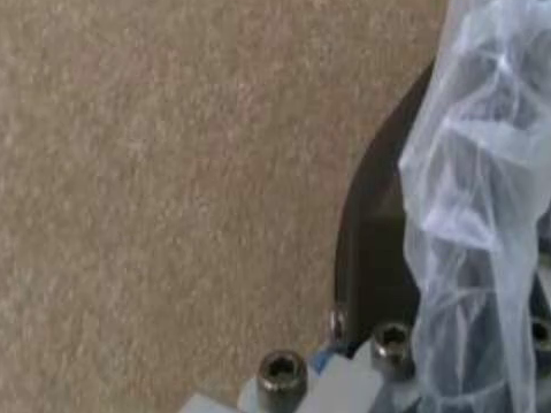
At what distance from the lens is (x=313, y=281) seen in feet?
1.283

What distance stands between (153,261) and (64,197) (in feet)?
0.222

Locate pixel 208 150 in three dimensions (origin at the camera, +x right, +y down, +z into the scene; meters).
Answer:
(-0.045, -0.030, 0.409)

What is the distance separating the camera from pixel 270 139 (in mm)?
411

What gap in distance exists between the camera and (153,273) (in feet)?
1.293

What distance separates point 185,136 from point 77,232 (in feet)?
0.280

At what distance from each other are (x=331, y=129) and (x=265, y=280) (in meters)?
0.096

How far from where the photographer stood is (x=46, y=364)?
1.261 ft

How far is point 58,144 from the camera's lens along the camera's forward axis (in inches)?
16.18

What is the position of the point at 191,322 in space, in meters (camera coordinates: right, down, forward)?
(-0.054, 0.058, 0.388)

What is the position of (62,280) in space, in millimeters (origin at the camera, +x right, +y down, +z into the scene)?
(-136, 36, 394)

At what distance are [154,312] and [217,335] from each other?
1.69 inches

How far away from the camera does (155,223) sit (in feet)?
1.313

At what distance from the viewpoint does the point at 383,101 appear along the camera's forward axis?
0.415 m

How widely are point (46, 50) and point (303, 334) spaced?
233 millimetres

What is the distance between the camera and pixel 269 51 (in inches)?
16.65

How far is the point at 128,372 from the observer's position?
1.256 ft

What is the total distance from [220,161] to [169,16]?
3.58 inches
